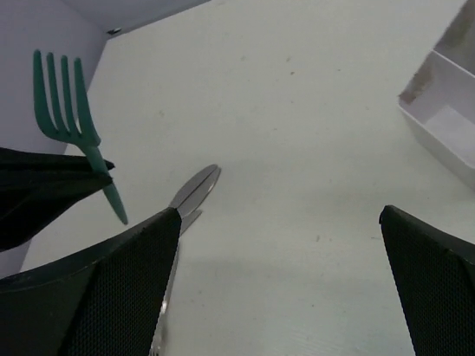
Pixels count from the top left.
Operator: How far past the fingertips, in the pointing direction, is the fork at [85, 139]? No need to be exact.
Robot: Looks like 3 cm.
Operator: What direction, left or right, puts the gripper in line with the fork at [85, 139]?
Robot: From what I can see, left.
